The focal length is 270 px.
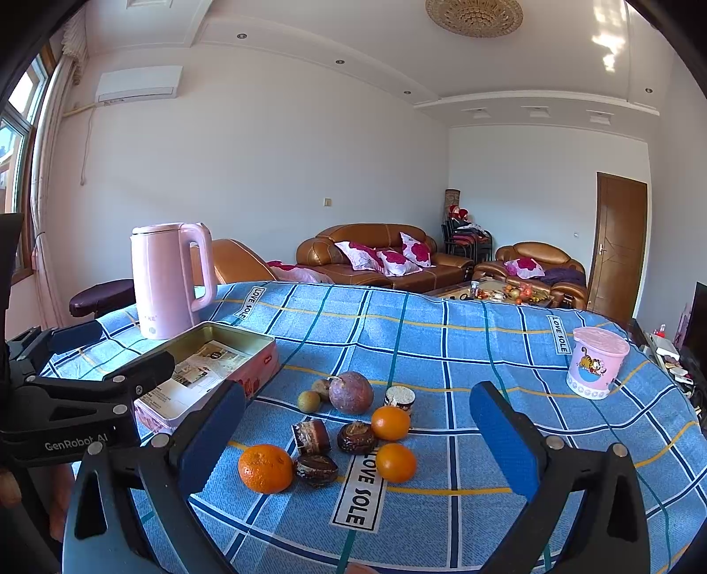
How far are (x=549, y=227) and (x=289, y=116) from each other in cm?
376.7

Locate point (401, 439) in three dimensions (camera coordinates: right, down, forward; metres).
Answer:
(0.046, 0.139, 0.252)

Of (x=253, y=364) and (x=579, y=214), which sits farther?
(x=579, y=214)

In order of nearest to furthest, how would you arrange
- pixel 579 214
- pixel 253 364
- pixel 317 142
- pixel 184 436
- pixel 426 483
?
pixel 184 436 < pixel 426 483 < pixel 253 364 < pixel 317 142 < pixel 579 214

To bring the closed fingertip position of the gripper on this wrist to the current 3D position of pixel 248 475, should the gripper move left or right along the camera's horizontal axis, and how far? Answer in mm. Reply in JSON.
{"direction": "left", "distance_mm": 87}

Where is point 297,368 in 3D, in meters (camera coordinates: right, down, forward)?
(-0.085, 0.091, 0.374)

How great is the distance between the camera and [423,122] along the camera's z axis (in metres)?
3.530

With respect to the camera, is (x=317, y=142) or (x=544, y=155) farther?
(x=544, y=155)

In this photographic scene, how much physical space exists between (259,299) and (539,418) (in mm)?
538

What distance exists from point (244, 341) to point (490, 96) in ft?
13.270

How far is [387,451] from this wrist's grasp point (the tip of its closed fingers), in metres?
0.122

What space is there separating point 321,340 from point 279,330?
85 mm

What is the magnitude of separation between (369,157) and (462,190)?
1.970 meters

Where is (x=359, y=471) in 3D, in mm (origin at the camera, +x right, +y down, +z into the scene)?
(3, 151, 210)

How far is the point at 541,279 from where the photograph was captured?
2.736 meters

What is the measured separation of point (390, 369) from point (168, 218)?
7.578 feet

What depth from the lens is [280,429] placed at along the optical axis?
25.8 cm

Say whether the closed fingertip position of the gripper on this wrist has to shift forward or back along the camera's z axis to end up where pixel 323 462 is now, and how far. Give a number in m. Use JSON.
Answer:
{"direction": "forward", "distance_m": 0.068}

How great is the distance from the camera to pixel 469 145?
3784mm

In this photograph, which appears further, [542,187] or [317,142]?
[542,187]

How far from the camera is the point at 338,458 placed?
22.6cm

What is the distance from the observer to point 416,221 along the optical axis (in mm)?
3868

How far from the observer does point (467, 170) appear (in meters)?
3.946

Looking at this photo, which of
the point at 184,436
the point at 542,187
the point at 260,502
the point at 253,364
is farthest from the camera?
the point at 542,187

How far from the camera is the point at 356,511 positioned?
168 millimetres

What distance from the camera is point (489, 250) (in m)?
3.843

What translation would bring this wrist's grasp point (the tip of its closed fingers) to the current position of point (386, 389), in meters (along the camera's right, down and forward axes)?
(0.036, 0.071, 0.201)
